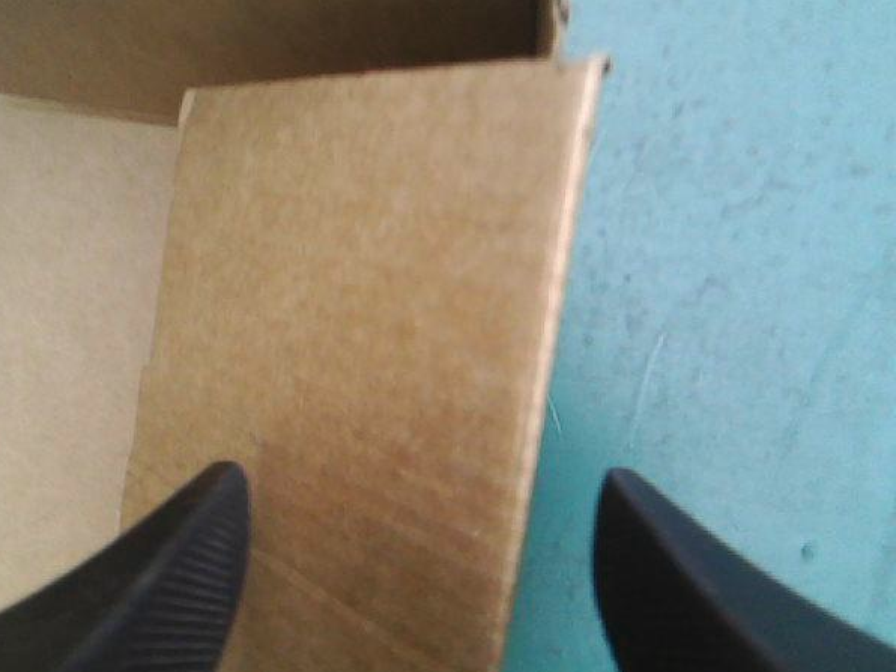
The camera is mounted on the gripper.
Along the gripper's pointing direction, the teal-green table cover near <716, 268> lies ahead of the fingertips by 10 cm.
For the fingers to line up with the teal-green table cover near <716, 268>, the hand should shift 8 cm right.
